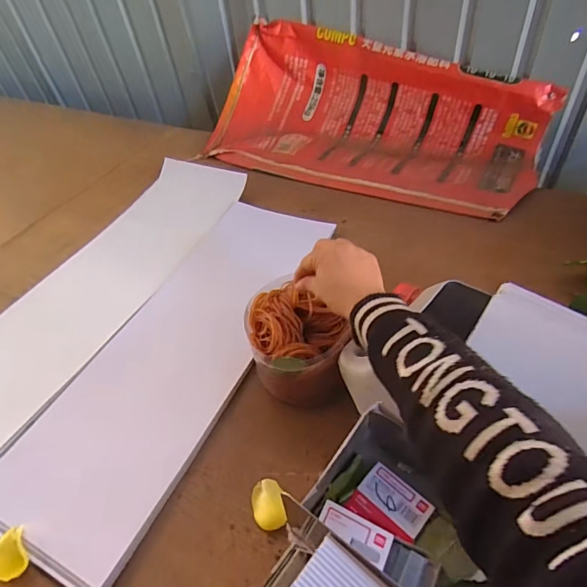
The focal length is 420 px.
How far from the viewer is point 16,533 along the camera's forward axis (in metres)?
0.438

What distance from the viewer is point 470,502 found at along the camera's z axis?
0.247 meters

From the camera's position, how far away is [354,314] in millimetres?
375

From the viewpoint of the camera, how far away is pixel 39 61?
1.449m

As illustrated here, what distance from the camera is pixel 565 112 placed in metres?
0.845

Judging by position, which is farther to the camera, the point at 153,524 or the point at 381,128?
the point at 381,128

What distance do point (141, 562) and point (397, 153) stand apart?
0.850 metres

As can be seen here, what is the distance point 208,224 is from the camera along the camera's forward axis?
31.85 inches

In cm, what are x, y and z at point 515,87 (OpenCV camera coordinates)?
(44.3, -41.1, 84.3)

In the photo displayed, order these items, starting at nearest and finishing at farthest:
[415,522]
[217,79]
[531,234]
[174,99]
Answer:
1. [415,522]
2. [531,234]
3. [217,79]
4. [174,99]

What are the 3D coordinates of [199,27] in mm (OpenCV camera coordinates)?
(-244, -692, 1099)

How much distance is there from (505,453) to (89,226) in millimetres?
850

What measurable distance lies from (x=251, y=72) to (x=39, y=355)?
0.780 metres

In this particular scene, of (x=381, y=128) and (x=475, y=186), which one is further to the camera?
(x=381, y=128)

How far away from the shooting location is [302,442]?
1.642ft

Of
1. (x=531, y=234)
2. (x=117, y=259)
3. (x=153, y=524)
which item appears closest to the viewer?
(x=153, y=524)

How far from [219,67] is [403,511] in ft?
3.719

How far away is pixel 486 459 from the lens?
0.240m

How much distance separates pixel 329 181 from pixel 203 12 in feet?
1.974

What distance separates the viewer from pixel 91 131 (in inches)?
47.87

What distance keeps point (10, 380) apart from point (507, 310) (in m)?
0.730

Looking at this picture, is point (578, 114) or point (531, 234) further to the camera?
point (578, 114)

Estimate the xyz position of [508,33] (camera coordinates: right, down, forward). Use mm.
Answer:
(409, -494, 804)
